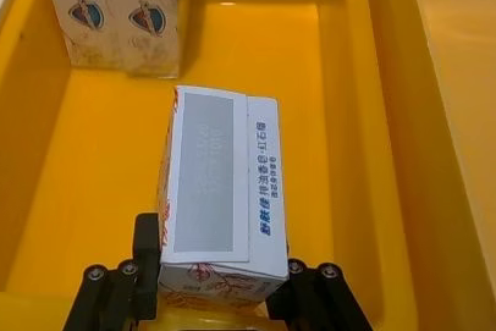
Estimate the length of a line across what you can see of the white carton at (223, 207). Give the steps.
True size ~ 6.7 cm
Edges: (223, 92), (223, 302)
Size in the image = 302 - 92 = 210 px
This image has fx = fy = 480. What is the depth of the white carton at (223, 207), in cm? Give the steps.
Distance from the camera = focal length * true size / size in the image = 480 * 6.7 / 210 = 15.3 cm
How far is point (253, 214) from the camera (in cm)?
14.3
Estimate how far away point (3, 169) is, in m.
0.225
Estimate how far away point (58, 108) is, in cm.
28.8
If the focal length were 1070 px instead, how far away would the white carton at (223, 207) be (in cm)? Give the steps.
Distance from the camera = focal length * true size / size in the image = 1070 * 6.7 / 210 = 34.1 cm
